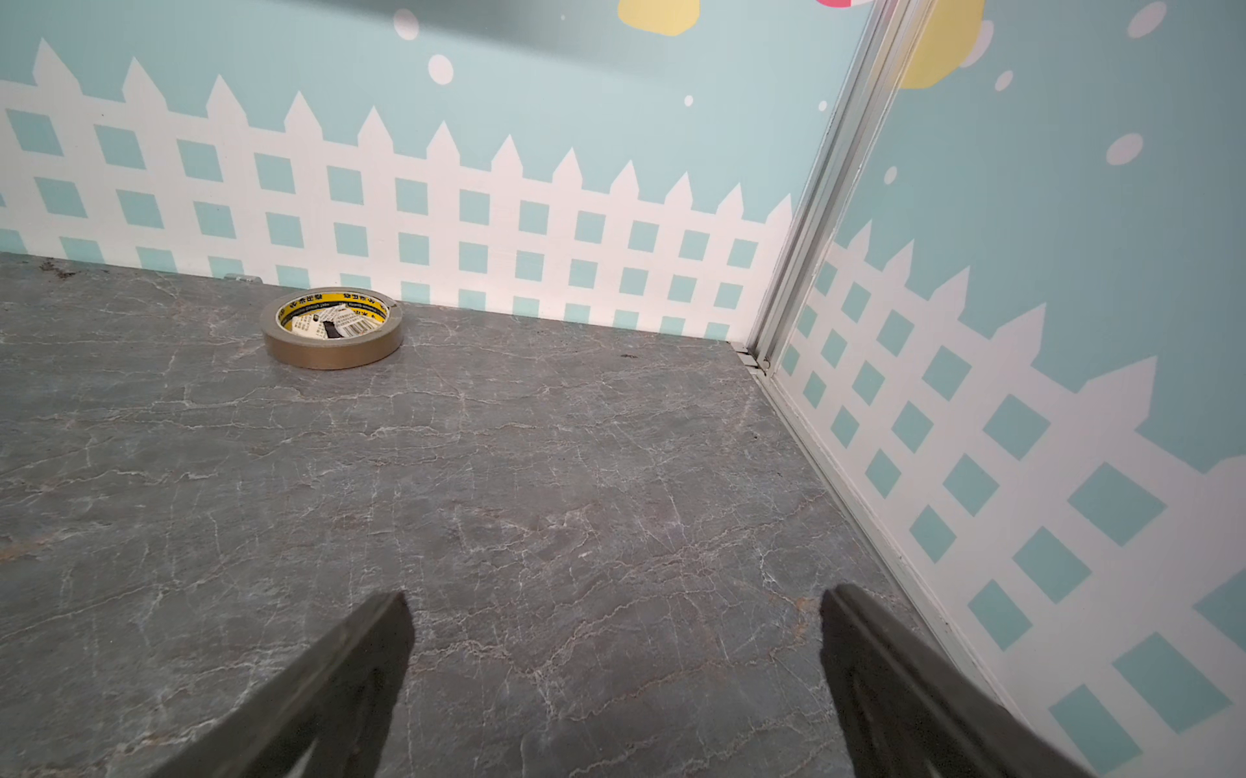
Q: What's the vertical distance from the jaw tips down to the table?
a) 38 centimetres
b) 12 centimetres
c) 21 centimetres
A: b
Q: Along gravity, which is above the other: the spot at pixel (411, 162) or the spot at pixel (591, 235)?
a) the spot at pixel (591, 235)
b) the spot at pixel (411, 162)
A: b
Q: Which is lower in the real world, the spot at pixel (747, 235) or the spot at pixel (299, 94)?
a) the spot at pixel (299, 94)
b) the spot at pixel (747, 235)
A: b
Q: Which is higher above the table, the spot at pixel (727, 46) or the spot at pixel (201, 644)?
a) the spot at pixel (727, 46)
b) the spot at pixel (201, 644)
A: a
